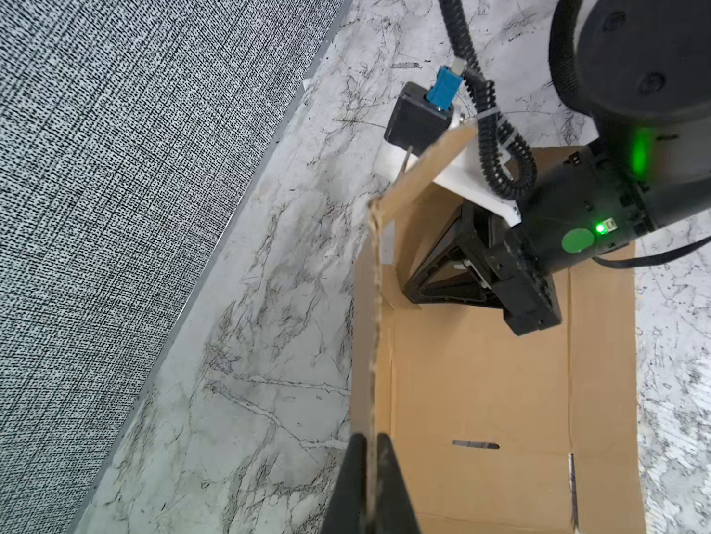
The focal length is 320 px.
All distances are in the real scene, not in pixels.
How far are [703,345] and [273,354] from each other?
40.1 centimetres

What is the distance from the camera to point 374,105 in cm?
43.9

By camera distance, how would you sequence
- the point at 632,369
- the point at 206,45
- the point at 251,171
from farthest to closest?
the point at 251,171 > the point at 206,45 > the point at 632,369

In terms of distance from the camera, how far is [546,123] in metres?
0.35

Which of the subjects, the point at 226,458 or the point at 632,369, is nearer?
the point at 632,369

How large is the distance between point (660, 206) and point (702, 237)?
20.1cm

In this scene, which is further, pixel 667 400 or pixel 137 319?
pixel 137 319

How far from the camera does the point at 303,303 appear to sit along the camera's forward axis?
0.39 metres

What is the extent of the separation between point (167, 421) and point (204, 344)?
9.5cm

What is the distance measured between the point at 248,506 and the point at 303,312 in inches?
7.69

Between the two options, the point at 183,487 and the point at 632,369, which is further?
the point at 183,487

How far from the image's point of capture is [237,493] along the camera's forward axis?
0.35m

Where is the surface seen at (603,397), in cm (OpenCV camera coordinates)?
(20.0, 9.8, 25.5)

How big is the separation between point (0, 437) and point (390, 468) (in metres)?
0.49

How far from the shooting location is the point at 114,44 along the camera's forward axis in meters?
0.33

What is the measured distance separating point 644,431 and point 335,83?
508 millimetres

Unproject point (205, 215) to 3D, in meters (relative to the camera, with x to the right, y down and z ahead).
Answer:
(-0.212, -0.069, 0.466)

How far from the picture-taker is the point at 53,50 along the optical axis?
0.984ft

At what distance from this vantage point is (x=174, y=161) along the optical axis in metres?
0.41

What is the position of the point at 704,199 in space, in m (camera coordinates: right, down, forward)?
(0.158, -0.029, 0.142)

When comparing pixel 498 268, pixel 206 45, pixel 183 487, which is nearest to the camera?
pixel 498 268

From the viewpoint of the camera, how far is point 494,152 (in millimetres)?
164

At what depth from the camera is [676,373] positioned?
255 mm
